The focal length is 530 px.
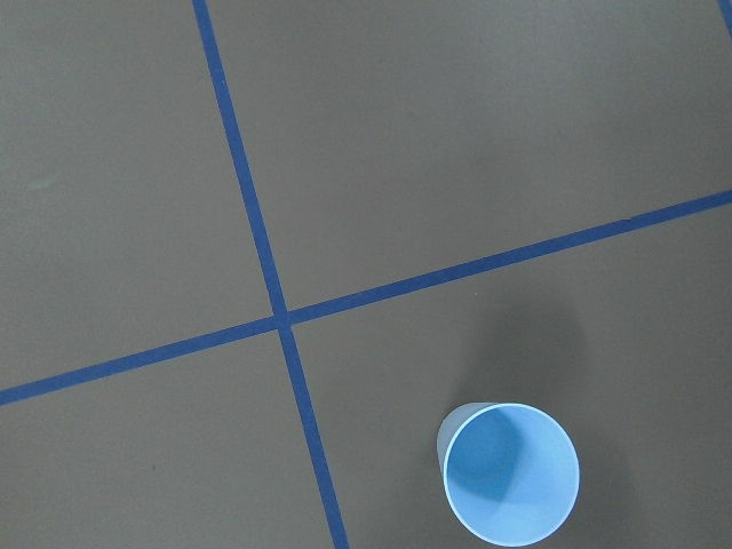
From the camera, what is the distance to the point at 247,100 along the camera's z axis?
1.312 ft

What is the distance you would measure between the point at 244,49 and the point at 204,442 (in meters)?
0.292

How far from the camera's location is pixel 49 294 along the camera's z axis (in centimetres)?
38.1

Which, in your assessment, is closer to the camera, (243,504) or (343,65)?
(243,504)

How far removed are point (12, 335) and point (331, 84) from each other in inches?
11.63

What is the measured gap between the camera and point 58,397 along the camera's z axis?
374mm

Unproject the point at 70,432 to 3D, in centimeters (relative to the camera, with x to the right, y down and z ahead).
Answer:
(-20.8, 11.0, 37.2)

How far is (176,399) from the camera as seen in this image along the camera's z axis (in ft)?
1.236

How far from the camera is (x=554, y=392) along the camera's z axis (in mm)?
386

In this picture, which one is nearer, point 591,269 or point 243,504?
point 243,504

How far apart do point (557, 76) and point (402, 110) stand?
0.124m

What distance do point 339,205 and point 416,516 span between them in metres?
0.230

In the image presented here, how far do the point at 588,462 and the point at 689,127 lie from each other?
267 millimetres

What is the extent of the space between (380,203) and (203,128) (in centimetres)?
14.4

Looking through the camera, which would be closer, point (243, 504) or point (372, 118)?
point (243, 504)

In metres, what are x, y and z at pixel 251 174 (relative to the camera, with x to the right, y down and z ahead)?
(-0.085, -0.076, 0.395)

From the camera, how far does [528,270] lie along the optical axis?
39.4 cm

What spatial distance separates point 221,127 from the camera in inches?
15.64

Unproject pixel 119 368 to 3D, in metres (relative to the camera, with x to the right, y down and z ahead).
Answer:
(-0.175, 0.066, 0.378)

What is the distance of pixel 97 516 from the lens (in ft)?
1.206

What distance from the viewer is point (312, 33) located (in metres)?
0.407
